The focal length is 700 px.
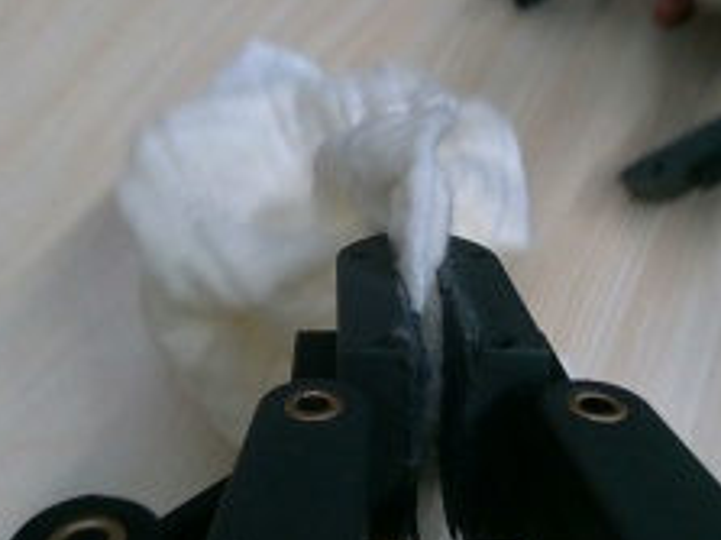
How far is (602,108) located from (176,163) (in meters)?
0.159

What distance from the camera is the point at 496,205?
18.2 cm

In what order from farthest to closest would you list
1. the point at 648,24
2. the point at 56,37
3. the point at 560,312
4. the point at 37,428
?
the point at 648,24 > the point at 56,37 > the point at 560,312 > the point at 37,428

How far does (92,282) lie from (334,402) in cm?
13.4

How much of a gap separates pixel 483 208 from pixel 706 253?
92 mm

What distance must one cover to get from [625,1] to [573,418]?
26.0 cm

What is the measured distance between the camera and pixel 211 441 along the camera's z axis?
0.172m

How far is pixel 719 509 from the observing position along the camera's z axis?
0.059 metres

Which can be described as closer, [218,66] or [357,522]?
[357,522]

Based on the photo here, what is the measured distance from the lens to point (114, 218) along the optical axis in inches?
7.76

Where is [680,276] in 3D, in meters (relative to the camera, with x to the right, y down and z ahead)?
(0.099, 0.002, 0.219)

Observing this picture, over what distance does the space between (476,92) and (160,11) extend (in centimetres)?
11.4

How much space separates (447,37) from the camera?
25.7cm

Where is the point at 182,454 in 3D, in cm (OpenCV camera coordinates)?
(-4.3, 4.4, 16.9)

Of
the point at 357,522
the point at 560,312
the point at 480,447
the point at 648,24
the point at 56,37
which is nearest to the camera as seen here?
the point at 357,522

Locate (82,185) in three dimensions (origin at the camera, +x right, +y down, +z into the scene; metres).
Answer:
(-0.080, -0.024, 0.200)

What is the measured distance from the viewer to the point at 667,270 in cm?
22.0

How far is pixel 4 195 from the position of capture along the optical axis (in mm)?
195

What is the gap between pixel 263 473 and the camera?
0.205 ft

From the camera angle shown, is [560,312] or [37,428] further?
[560,312]

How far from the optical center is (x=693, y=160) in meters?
0.207

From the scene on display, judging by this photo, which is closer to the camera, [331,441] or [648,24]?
[331,441]
